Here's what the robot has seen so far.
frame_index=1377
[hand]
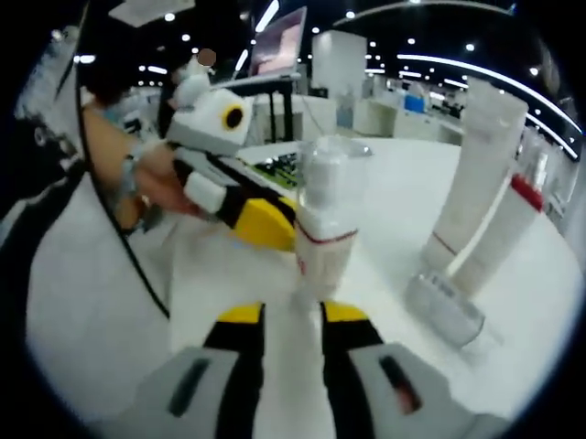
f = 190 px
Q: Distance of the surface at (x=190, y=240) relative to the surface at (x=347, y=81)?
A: A string stretched from the surface at (x=347, y=81) to the surface at (x=190, y=240) would measure 4.172 m.
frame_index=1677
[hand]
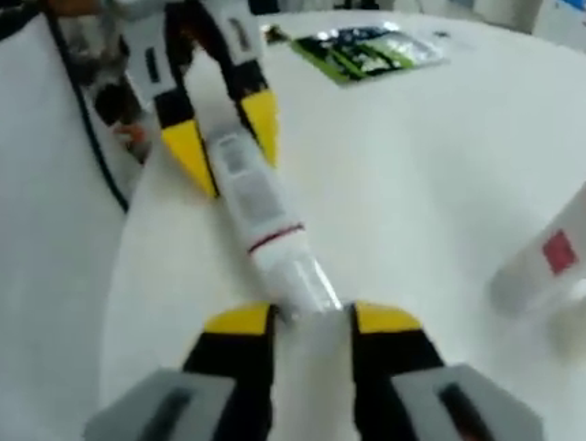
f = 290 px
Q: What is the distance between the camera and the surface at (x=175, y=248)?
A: Measured from the camera, the surface at (x=175, y=248) is 0.156 m away.
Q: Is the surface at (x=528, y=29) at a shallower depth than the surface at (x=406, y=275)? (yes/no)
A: No
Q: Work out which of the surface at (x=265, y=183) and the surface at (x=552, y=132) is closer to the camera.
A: Between the surface at (x=265, y=183) and the surface at (x=552, y=132), the one that comes first in depth is the surface at (x=265, y=183).
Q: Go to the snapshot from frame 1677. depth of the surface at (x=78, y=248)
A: The depth of the surface at (x=78, y=248) is 0.123 m.
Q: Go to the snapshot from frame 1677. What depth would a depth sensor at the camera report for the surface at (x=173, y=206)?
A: The surface at (x=173, y=206) is at a depth of 0.171 m.
